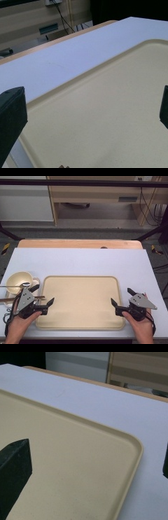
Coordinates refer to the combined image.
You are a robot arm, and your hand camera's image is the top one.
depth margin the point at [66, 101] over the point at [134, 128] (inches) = 2
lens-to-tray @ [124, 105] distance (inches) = 9
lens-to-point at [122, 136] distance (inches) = 7
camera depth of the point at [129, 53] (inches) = 14
